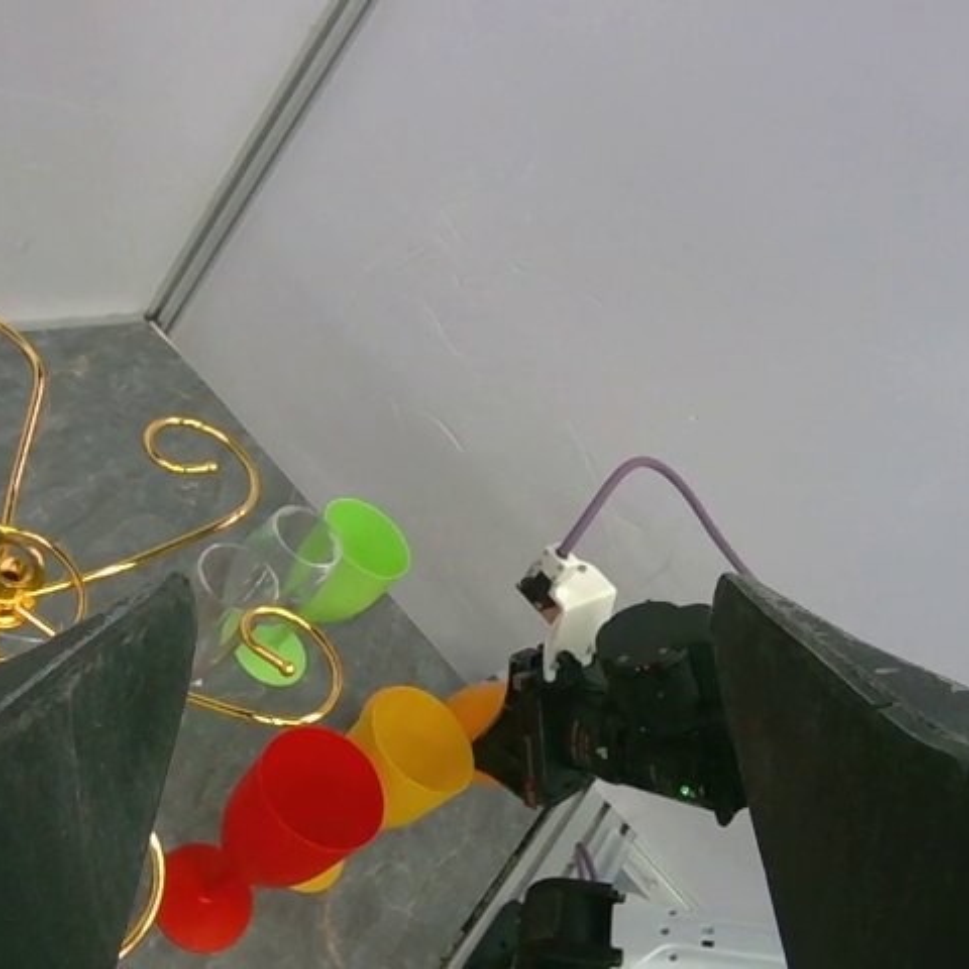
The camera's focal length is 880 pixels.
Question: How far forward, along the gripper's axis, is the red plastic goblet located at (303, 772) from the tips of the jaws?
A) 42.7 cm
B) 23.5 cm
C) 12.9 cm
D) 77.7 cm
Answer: C

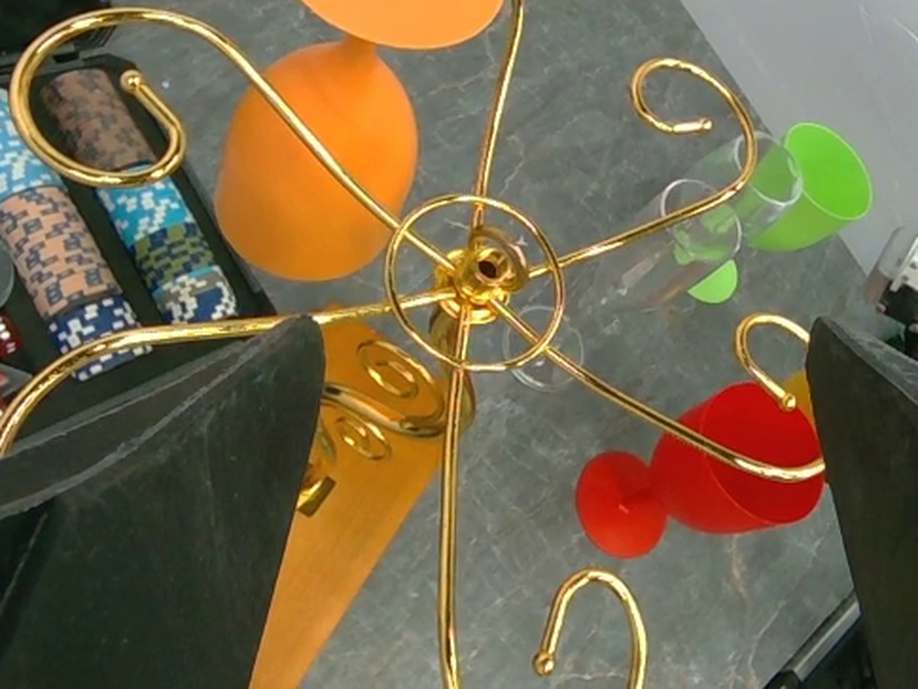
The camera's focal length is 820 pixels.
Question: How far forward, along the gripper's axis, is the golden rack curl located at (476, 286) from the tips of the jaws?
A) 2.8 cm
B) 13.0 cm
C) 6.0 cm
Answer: C

